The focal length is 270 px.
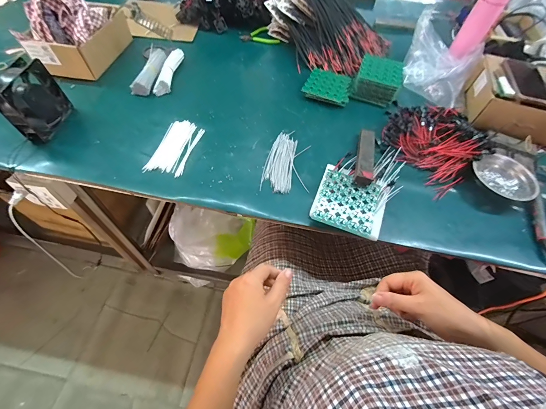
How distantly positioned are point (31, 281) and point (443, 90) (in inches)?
61.47

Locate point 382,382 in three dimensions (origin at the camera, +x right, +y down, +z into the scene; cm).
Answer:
(9.2, 14.8, 22.5)

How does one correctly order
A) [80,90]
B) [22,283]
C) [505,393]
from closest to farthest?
1. [505,393]
2. [80,90]
3. [22,283]

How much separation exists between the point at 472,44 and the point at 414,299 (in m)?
0.870

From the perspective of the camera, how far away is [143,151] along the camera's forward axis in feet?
1.899

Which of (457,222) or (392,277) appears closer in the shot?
(392,277)

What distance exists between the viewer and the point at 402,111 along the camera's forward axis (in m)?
0.649

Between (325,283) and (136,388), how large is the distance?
83.3 cm

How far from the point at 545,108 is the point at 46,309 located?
5.472 ft

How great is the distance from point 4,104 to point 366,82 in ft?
2.557

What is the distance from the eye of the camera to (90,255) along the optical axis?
114.9 centimetres

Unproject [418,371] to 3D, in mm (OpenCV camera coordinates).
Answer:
(126, 144, 233)

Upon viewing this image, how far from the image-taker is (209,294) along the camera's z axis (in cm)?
111.5

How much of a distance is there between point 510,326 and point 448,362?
57.9 centimetres

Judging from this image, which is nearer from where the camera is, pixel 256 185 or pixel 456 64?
pixel 256 185

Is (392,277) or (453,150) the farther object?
(453,150)

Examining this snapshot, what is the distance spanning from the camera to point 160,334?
3.364 ft

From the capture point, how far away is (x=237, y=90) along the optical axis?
711 mm

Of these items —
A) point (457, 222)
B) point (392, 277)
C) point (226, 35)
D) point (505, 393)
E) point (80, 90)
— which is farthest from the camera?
point (226, 35)

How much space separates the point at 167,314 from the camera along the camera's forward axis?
106.4 cm

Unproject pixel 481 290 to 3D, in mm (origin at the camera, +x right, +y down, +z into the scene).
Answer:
(681, 282, 881)

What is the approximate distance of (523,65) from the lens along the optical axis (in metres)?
0.677

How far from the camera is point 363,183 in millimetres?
525
